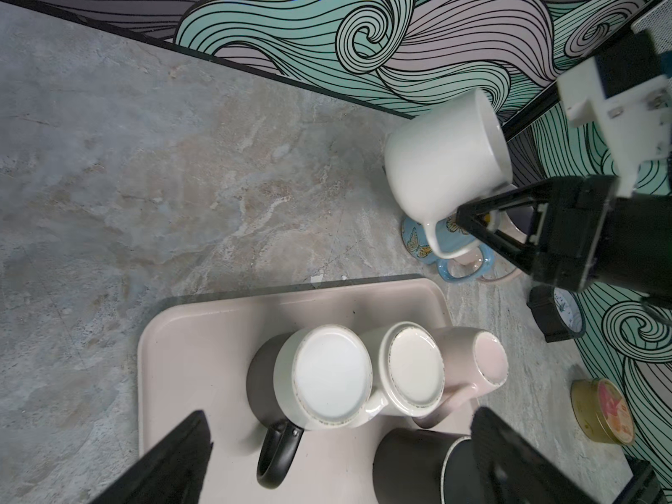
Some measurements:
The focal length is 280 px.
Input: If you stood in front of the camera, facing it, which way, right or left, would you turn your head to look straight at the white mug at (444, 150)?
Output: left
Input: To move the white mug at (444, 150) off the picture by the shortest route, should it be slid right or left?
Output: right
